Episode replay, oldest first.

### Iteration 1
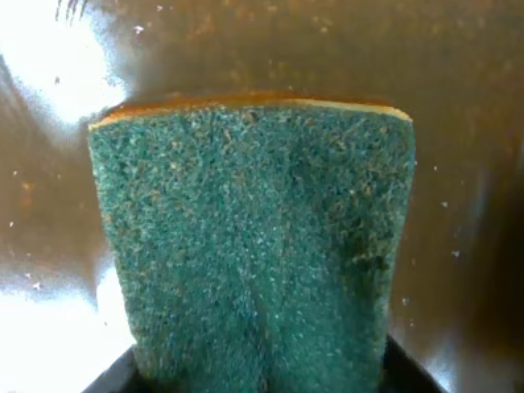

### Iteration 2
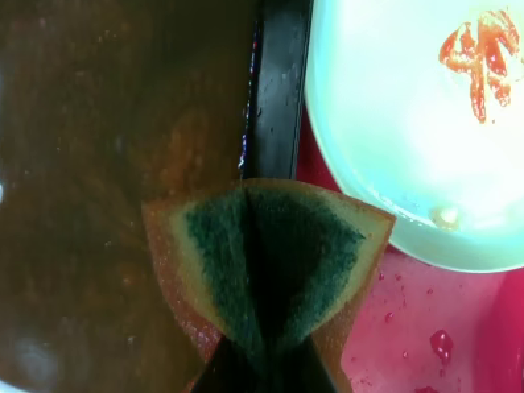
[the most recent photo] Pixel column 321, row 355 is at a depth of 8 cm.
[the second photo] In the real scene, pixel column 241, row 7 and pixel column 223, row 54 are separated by 2 cm, point to point.
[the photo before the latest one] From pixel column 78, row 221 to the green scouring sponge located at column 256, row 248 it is 5 cm.
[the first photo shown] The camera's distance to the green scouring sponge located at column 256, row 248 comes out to 7 cm.
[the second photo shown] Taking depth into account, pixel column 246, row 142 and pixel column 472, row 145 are 10 cm apart.
